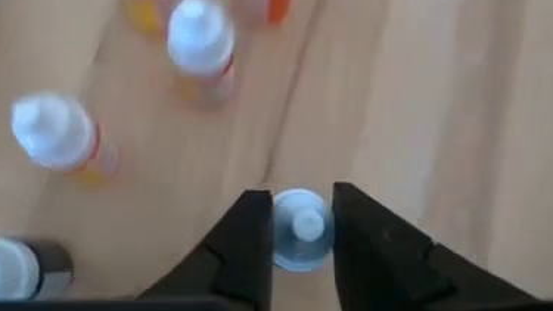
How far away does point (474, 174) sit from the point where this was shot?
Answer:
6.2 inches
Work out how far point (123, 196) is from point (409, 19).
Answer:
4.5 inches
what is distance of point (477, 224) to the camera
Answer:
6.1 inches
